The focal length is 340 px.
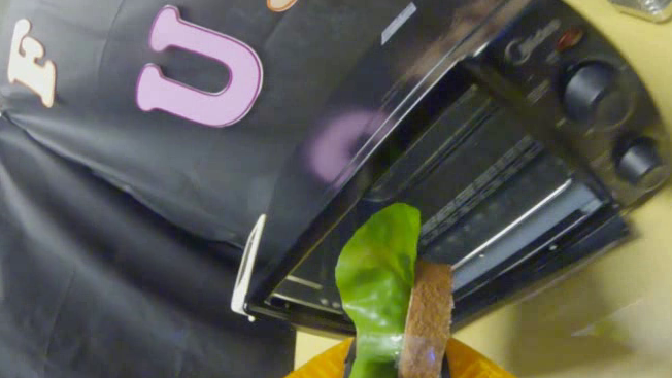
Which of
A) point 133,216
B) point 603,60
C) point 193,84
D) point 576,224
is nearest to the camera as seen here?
point 603,60

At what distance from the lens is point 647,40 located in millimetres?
224

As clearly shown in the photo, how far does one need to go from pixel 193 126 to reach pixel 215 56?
215mm

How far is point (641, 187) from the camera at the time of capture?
154 mm

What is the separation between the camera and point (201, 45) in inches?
23.53

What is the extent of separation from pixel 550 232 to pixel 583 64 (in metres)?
0.165

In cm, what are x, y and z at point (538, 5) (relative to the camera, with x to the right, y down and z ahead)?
(8.0, -9.3, 10.4)

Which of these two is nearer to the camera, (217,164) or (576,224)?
(576,224)

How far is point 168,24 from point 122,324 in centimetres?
88.4

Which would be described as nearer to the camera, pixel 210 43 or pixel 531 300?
pixel 531 300

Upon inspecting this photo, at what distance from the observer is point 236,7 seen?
1.755 feet

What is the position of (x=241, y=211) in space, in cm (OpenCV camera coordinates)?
(-27.7, 7.1, 95.9)

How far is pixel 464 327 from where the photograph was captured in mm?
290

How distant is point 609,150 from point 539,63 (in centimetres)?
8.1

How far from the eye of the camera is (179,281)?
877mm

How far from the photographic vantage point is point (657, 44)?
0.211 meters

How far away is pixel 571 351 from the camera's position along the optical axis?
0.602 feet

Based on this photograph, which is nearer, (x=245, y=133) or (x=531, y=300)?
(x=531, y=300)

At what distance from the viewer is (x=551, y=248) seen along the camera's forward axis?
222 millimetres

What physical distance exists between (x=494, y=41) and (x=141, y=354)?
108.7cm

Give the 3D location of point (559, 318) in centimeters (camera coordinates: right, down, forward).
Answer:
(17.7, 12.1, 21.1)

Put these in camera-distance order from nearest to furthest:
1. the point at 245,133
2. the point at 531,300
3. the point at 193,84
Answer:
the point at 531,300 → the point at 193,84 → the point at 245,133

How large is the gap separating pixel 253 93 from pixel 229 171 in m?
0.265
